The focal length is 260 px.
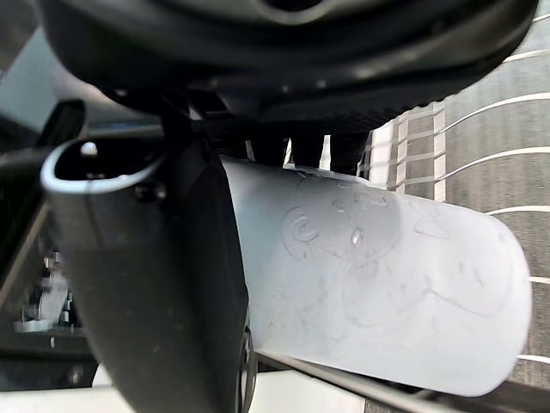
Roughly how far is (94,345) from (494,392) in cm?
15.4

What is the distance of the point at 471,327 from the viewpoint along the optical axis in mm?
73

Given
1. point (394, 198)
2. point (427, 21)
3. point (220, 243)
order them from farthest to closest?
point (394, 198)
point (220, 243)
point (427, 21)

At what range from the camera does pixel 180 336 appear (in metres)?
0.049

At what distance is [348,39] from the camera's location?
0.134 feet

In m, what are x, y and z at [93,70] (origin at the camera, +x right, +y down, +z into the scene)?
(-0.031, -0.023, 0.043)

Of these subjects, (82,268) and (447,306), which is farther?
(447,306)

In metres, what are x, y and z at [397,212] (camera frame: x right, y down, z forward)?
(0.038, 0.001, 0.083)

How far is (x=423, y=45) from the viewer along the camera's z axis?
41mm

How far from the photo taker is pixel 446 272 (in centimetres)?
7.7

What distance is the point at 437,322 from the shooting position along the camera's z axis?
74 mm

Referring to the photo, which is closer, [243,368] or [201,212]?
[201,212]

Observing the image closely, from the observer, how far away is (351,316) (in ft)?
0.245

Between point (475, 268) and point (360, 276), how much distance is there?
0.113 feet

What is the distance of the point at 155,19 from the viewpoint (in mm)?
38

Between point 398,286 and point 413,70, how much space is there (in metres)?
0.057

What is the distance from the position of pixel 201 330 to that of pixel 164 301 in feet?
0.036

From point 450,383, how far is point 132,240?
0.092 metres

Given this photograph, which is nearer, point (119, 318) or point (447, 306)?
point (119, 318)

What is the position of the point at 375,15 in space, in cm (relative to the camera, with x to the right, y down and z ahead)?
(1.4, -2.9, 3.8)

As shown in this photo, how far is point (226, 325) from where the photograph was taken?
0.205 ft

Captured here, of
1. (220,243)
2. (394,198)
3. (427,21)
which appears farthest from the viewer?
(394,198)
